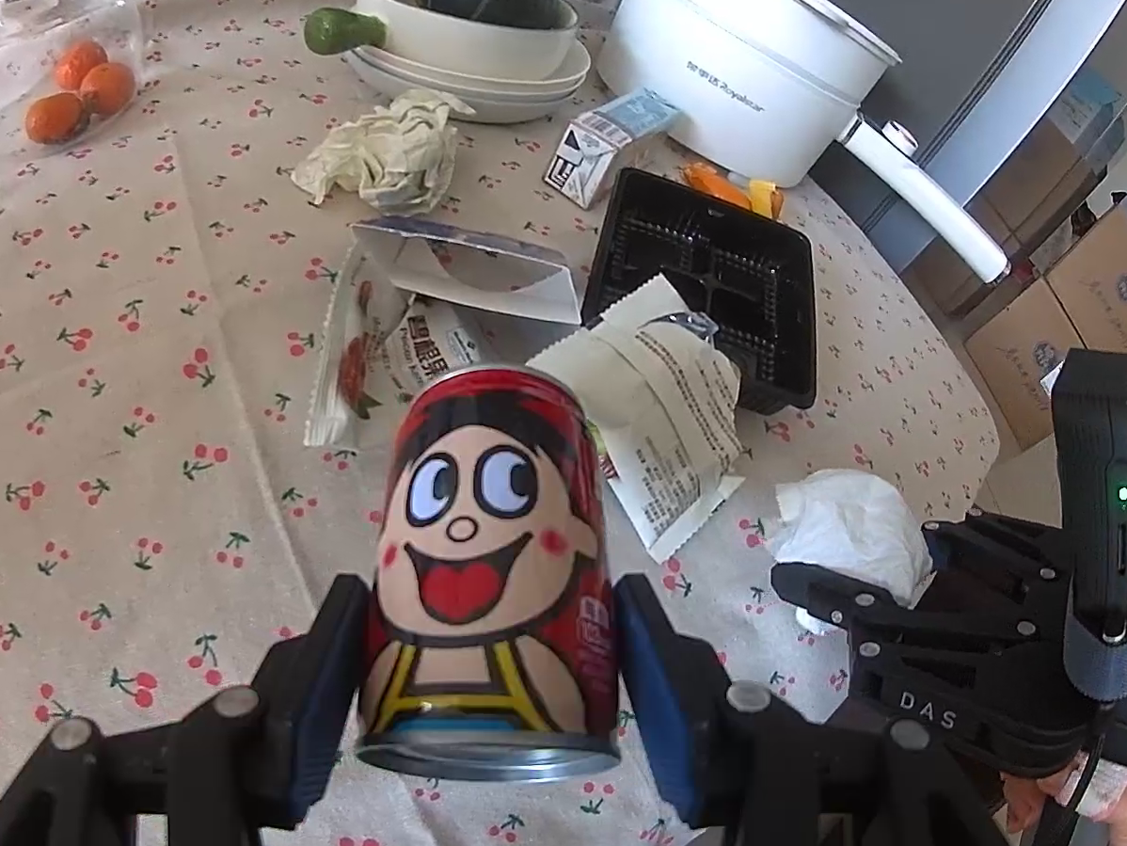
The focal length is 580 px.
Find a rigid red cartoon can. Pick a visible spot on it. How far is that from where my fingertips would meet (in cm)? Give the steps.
Where the fingertips would meet: pixel (487, 596), depth ~ 13.1 cm
Rigid red cartoon can: pixel (491, 569), depth ~ 9.6 cm
Ahead = object depth - fingertip depth = 9.6 - 13.1 = -3.5 cm
Right of the fingertips ~ 0.1 cm
Down from the fingertips ~ -1.4 cm
Total distance = sqrt(ahead**2 + right**2 + down**2) = sqrt((-3.5)**2 + 0.1**2 + (-1.4)**2) = 3.8 cm
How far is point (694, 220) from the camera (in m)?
0.29
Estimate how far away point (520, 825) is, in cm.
16.6
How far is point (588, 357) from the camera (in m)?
0.21
